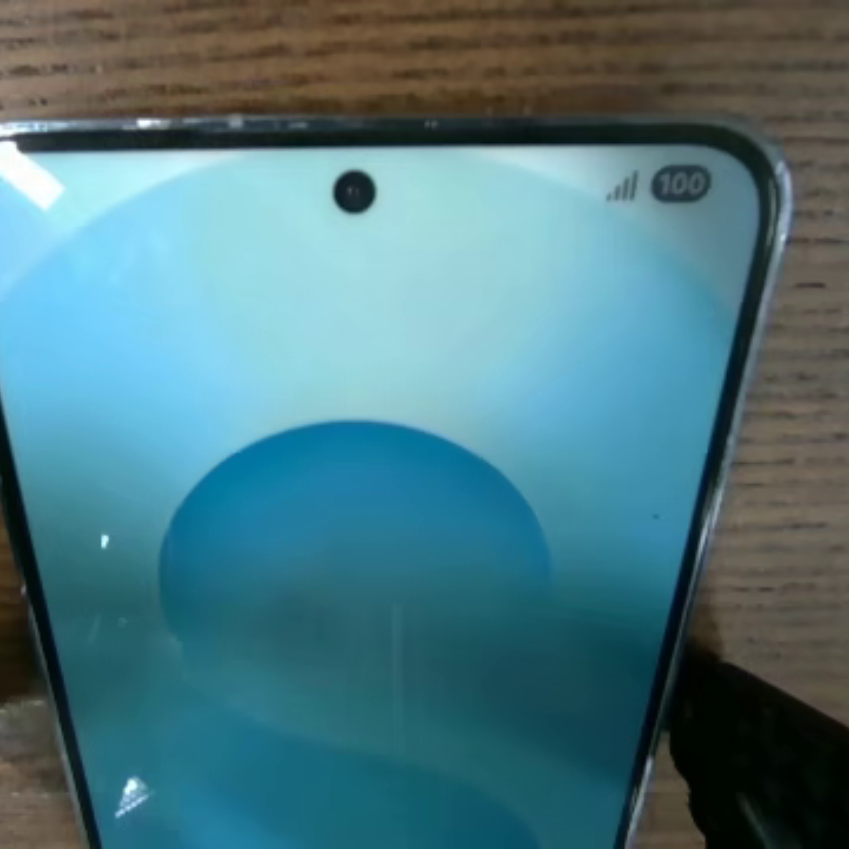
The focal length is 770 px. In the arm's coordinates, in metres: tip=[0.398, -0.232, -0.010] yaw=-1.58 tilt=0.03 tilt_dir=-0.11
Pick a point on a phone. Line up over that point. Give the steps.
Phone: pixel (359, 340)
Spot straight below the gripper: (324, 697)
Gap right in the picture ≈ 0.004 m
Gap up in the picture ≈ 0.048 m
Picture right, in the arm's axes = (cos(yaw), sin(yaw)) = (cos(-1.58), sin(-1.58)) = (-0.009, -1.000)
Picture up, in the arm's axes = (-sin(yaw), cos(yaw)) = (1.000, -0.009)
Move = gap right × picture right + gap up × picture up = 0.004 × (-0.009, -1.000) + 0.048 × (1.000, -0.009) = (0.048, -0.004) m
Goal = tip + move = (0.398, -0.232) + (0.048, -0.004) = (0.446, -0.236) m
Distance to move = √(0.048² + (-0.004)²) = 0.048 m
Lined up before the move (within 0.02 m)? 0.048 ≥ 0.02, so no
